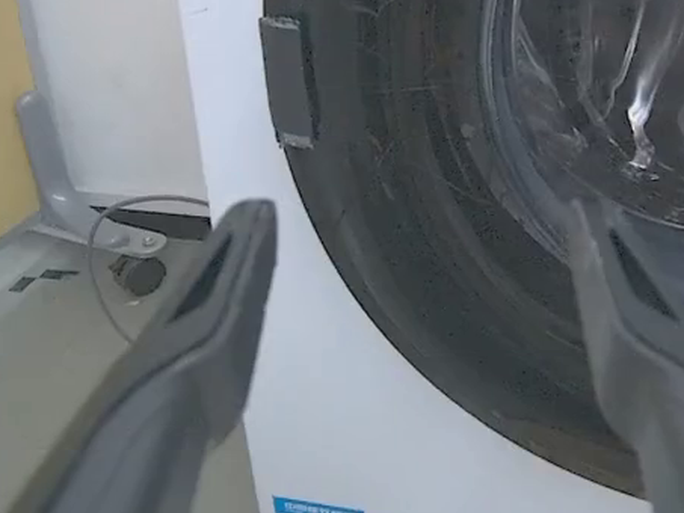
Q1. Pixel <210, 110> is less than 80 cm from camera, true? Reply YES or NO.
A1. YES

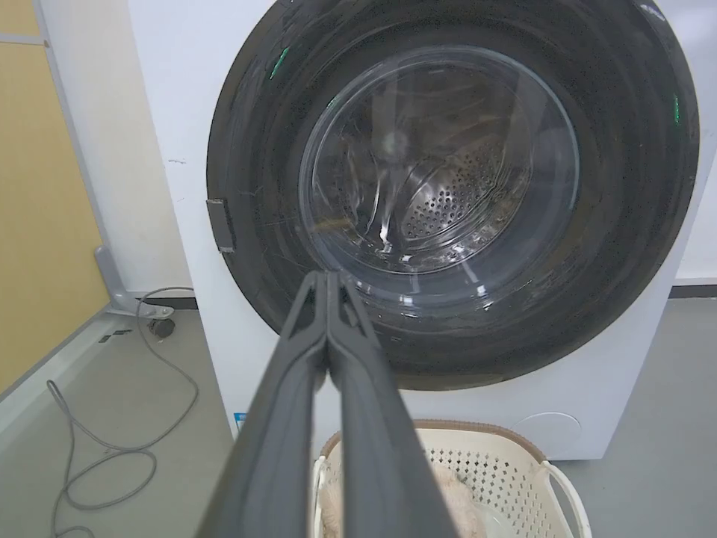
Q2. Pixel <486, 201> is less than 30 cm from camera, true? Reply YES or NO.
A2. NO

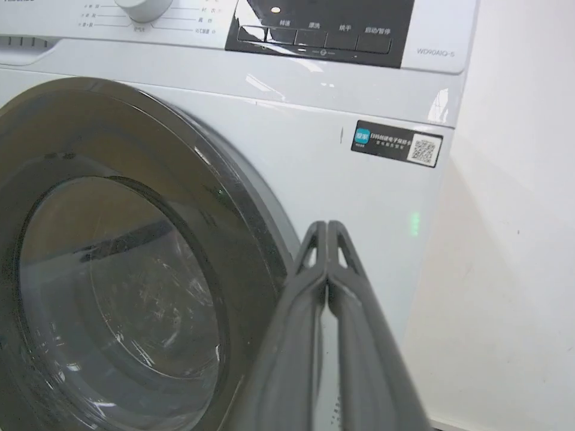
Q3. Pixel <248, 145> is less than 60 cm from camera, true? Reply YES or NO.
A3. YES

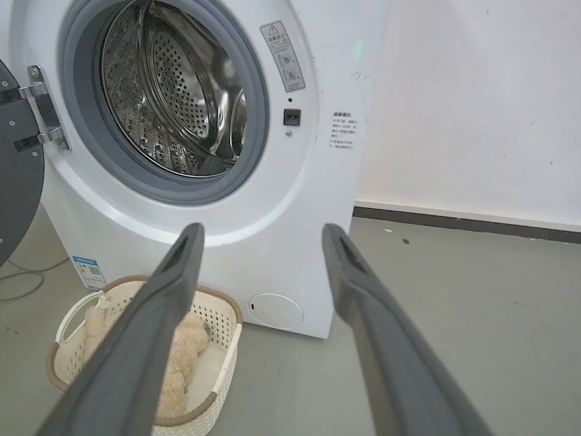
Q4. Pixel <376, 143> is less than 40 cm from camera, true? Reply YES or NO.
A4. NO

